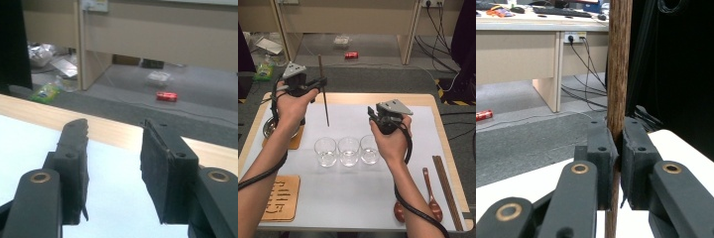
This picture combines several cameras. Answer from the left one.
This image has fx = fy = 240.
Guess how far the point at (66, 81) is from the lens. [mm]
~1971mm
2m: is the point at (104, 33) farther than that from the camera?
No
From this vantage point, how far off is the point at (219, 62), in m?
~1.483m
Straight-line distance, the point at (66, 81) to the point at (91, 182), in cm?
~174.0cm
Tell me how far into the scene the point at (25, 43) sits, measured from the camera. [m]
~1.375m
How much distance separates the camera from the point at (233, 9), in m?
~1.297m
